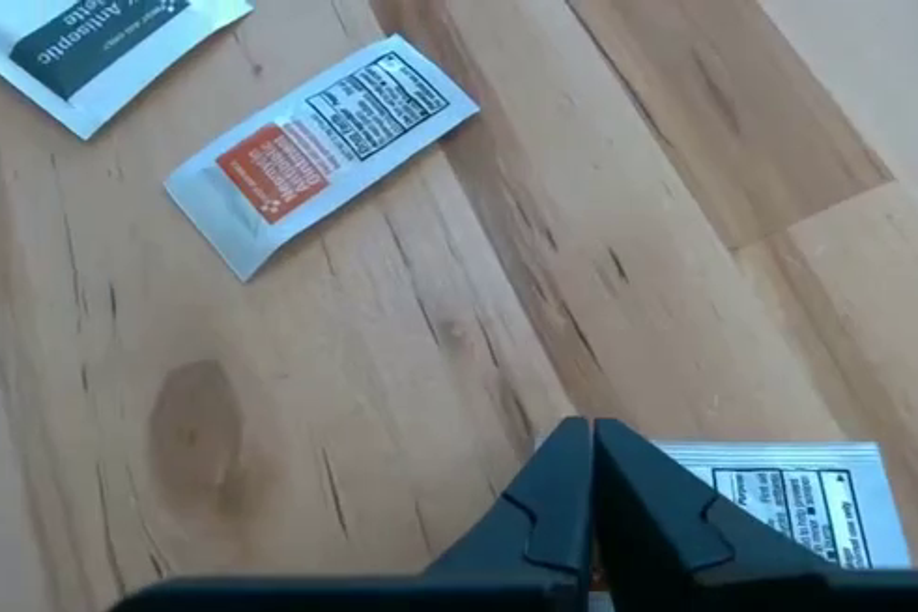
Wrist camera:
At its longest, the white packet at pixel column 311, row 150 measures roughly 0.049m.
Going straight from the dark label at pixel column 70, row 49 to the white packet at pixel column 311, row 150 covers 0.046m.
